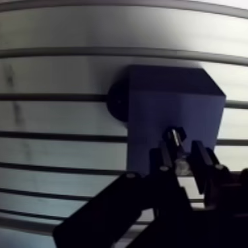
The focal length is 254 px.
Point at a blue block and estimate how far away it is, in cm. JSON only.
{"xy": [171, 105], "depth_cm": 18.8}
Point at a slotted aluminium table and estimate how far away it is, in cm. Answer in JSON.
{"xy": [42, 73], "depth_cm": 24.6}
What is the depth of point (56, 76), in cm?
24.7
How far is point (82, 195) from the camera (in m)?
0.332
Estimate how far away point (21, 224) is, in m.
0.365
